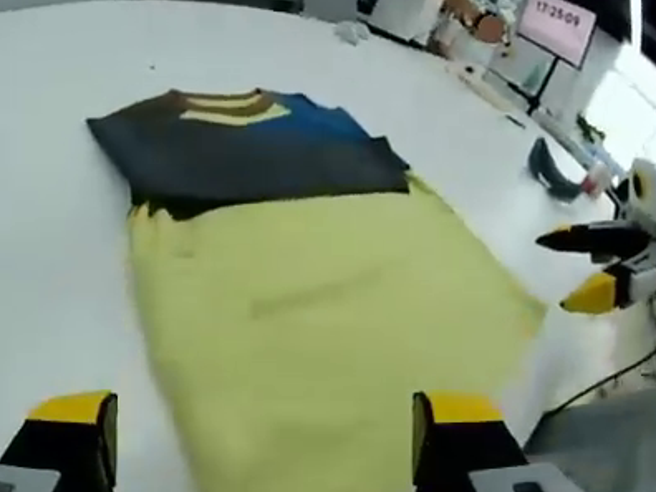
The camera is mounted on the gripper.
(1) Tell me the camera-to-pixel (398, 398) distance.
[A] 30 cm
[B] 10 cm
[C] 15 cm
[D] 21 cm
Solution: D
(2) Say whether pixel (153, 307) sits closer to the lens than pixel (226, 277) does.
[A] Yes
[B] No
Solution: A
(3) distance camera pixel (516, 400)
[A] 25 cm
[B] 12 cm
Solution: A
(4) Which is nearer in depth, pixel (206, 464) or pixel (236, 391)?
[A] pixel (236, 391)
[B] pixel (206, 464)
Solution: B
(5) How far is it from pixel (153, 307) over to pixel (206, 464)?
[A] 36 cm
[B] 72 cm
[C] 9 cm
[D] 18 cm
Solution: C
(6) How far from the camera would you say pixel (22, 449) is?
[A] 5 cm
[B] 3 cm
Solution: A
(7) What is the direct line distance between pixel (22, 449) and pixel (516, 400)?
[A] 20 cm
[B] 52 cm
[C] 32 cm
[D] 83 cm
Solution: C
